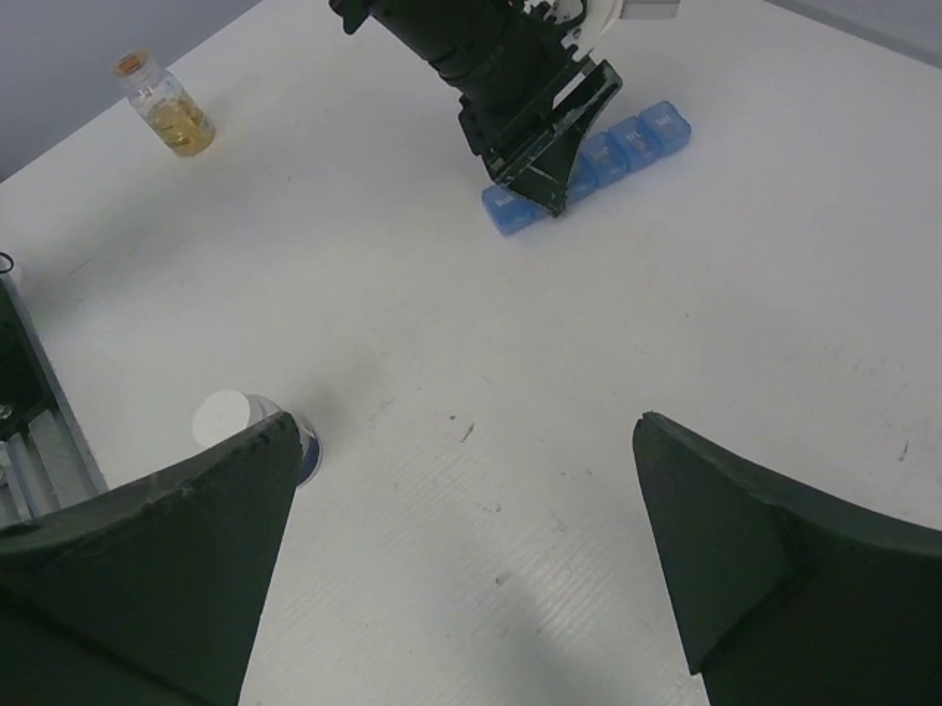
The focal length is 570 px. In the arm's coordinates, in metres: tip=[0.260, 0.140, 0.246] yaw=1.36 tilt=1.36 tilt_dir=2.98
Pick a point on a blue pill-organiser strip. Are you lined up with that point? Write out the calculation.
Blue pill-organiser strip: pixel (645, 138)
Going straight down, the gripper lands at: (548, 554)
Offset right in the picture ≈ 0.098 m
Offset up in the picture ≈ 0.311 m
Picture right, in the arm's axes = (cos(yaw), sin(yaw)) = (cos(1.36), sin(1.36)) = (0.209, 0.978)
Picture up, in the arm's axes = (-sin(yaw), cos(yaw)) = (-0.978, 0.209)
Move = offset right · picture right + offset up · picture up = 0.098 · (0.209, 0.978) + 0.311 · (-0.978, 0.209) = (-0.284, 0.161) m
Target = tip + move = (0.260, 0.140) + (-0.284, 0.161) = (-0.024, 0.301) m
Distance to move = √((-0.284)² + 0.161²) = 0.326 m
Lined up (within 0.02 m)? 0.326 ≥ 0.02, so no
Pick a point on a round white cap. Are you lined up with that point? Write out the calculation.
Round white cap: pixel (224, 415)
Going straight down, the gripper lands at: (548, 554)
Offset right in the picture ≈ -0.181 m
Offset up in the picture ≈ 0.071 m
Picture right, in the arm's axes = (cos(yaw), sin(yaw)) = (cos(1.36), sin(1.36)) = (0.209, 0.978)
Picture up, in the arm's axes = (-sin(yaw), cos(yaw)) = (-0.978, 0.209)
Move = offset right · picture right + offset up · picture up = -0.181 · (0.209, 0.978) + 0.071 · (-0.978, 0.209) = (-0.107, -0.162) m
Target = tip + move = (0.260, 0.140) + (-0.107, -0.162) = (0.153, -0.022) m
Distance to move = √((-0.107)² + (-0.162)²) = 0.194 m
Lined up (within 0.02 m)? 0.194 ≥ 0.02, so no
